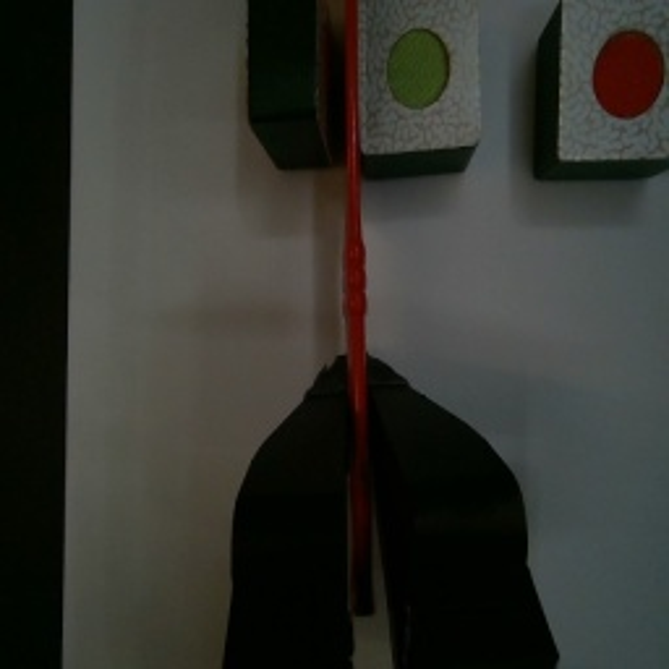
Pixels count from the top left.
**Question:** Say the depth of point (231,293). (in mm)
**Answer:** 148 millimeters

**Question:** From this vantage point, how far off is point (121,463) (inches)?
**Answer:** 6.1 inches

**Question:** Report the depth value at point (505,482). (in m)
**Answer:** 0.074 meters

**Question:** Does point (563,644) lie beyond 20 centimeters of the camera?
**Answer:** no

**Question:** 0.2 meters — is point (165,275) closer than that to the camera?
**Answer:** yes

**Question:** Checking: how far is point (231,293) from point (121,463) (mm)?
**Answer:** 65 millimeters

